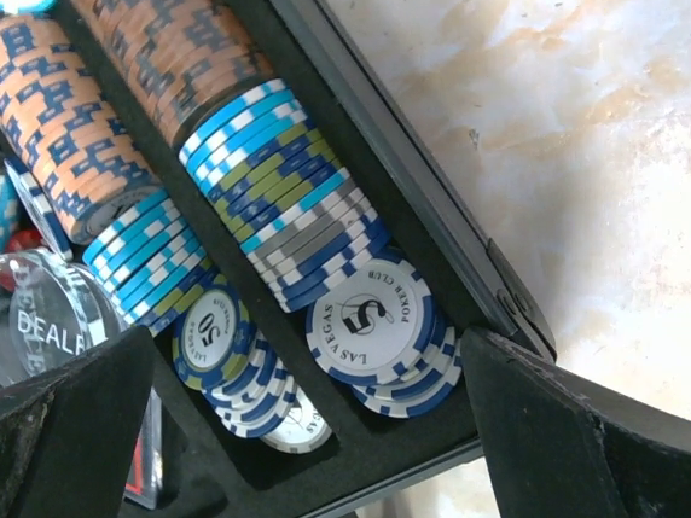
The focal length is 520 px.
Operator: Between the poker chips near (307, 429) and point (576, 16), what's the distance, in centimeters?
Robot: 15.8 centimeters
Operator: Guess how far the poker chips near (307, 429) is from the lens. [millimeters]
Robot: 176 millimeters
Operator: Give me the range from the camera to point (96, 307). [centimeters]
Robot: 17.5 centimeters
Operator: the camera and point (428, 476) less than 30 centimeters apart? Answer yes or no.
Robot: yes
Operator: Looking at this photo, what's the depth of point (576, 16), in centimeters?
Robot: 16.4 centimeters
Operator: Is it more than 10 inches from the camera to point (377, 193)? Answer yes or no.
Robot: no
